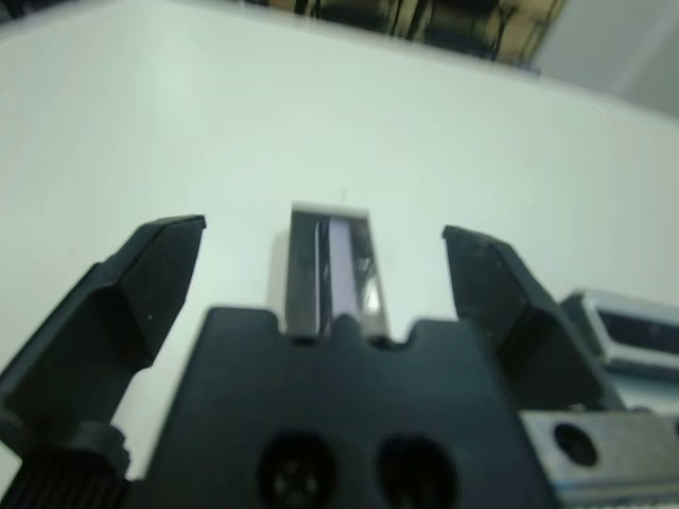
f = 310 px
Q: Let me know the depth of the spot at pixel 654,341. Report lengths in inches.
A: 7.6 inches.
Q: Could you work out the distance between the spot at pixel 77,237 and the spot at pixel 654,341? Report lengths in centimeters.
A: 38.8 centimeters.
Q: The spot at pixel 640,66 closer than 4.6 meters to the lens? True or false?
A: True.
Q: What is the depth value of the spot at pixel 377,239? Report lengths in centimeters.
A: 25.3 centimeters.
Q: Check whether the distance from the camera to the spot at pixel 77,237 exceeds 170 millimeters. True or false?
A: True.
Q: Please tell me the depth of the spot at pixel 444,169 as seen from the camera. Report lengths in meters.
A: 0.343 meters.
